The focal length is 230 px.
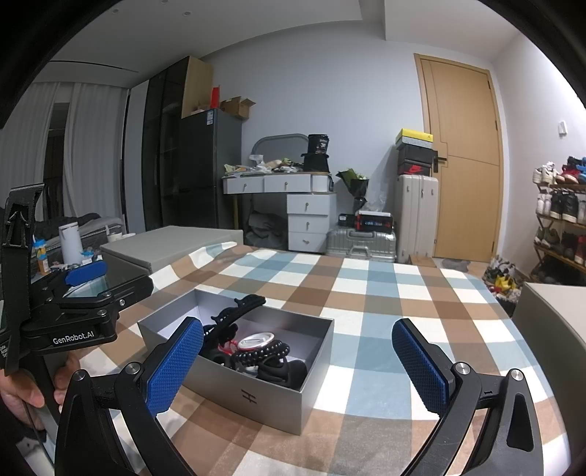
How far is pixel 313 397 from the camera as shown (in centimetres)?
16.0

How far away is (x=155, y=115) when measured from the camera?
1.944 m

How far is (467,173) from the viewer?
1.608 metres

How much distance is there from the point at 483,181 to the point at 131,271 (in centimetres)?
258.2

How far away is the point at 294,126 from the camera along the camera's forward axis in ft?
6.540

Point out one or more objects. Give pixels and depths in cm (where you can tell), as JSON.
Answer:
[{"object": "open grey box", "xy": [256, 392], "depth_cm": 13.7}, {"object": "grey storage box", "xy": [164, 245], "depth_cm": 55.1}, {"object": "black bead bracelet", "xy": [261, 350]}, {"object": "checked tablecloth", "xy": [366, 300], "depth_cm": 36.9}]

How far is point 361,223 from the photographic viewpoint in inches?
55.80

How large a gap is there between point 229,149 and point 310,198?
1.036m

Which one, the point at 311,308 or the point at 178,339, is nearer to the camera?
the point at 178,339

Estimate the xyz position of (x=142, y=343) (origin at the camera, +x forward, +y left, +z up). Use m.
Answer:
(0.234, 0.211, -0.121)

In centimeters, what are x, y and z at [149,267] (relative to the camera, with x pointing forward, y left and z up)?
(41.3, 32.4, -2.9)

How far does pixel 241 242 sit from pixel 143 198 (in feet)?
8.154

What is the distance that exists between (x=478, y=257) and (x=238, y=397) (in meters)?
2.478

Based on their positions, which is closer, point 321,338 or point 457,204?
point 321,338

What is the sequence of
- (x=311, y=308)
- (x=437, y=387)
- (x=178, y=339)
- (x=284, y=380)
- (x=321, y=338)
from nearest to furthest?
(x=437, y=387), (x=178, y=339), (x=284, y=380), (x=321, y=338), (x=311, y=308)

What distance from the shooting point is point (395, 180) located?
5.587ft

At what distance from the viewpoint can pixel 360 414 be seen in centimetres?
15.9

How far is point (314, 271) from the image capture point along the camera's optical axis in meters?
0.500
